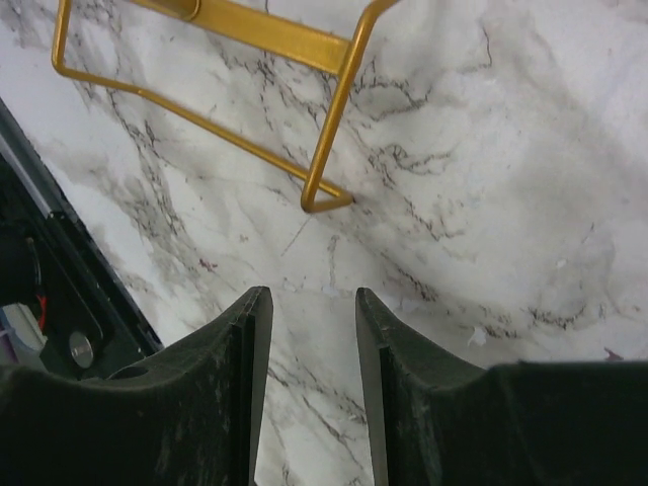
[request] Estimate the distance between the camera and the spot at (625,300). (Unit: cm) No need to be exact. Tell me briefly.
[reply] The spot at (625,300) sits about 14 cm away.
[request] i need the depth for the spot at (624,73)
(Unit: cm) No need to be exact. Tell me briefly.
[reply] The camera is 13 cm from the spot at (624,73).
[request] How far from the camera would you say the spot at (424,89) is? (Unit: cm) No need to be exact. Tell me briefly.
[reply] 16 cm.
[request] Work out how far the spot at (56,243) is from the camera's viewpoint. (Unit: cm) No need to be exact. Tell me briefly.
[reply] Around 31 cm.
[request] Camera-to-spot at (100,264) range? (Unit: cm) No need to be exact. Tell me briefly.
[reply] 30 cm from the camera.
